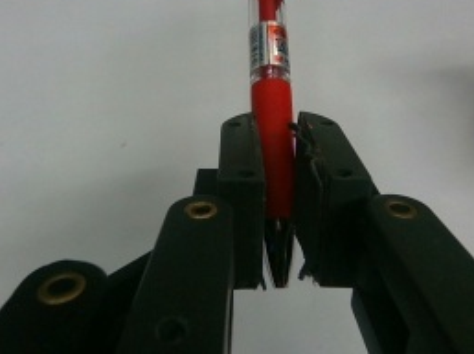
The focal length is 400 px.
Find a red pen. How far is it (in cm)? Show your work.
Location: (263, 22)
Edge pixels: (253, 100), (291, 99)
Apparent size = sqrt((291 - 253)^2 + (100 - 99)^2) = 38 px
True size: about 1.1 cm
Distance from the camera = focal length * true size / apparent size = 400 * 1.1 / 38 = 11.6 cm
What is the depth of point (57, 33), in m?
0.219
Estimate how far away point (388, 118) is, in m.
0.211
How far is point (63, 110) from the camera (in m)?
0.193
